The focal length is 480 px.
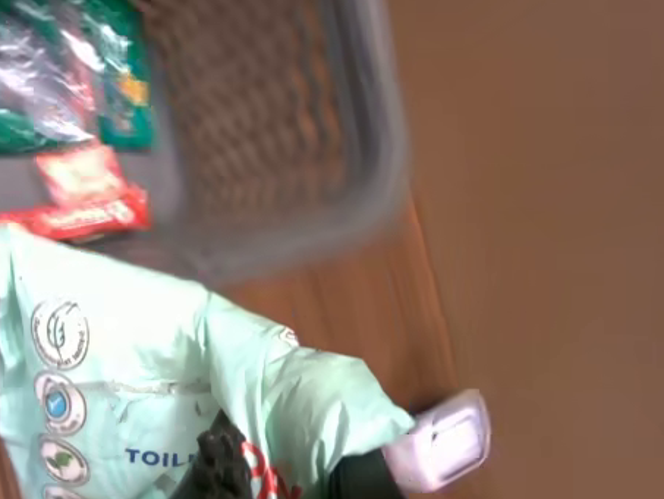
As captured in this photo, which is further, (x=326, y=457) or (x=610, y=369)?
(x=610, y=369)

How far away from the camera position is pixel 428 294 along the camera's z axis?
0.761 m

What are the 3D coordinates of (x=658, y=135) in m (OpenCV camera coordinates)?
(0.332, -0.116, 0.510)

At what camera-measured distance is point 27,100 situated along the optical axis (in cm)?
36.5

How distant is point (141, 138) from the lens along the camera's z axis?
0.429m

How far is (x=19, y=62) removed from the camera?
0.362 metres

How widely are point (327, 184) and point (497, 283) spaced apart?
1.548ft

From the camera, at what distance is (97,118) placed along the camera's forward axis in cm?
40.1

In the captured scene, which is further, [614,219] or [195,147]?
[614,219]

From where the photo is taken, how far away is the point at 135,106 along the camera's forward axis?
0.424 metres

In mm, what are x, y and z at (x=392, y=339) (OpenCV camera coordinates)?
(85, 131, 697)

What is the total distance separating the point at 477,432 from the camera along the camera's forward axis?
666mm

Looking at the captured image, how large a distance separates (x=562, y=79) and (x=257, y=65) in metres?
0.381

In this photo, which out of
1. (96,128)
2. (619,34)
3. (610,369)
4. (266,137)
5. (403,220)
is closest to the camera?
(266,137)

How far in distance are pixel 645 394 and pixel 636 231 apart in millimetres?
209

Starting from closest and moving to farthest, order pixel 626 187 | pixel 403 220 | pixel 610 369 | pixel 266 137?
pixel 266 137
pixel 626 187
pixel 610 369
pixel 403 220

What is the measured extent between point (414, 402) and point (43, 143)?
1.925 feet

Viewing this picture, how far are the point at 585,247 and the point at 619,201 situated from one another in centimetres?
6.8

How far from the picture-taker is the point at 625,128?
0.528 meters

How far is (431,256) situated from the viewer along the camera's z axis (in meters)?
0.775

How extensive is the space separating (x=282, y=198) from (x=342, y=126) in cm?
6.5

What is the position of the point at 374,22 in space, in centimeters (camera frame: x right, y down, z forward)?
(2.6, -14.2, 30.1)

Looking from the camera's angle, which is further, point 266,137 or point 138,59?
point 138,59
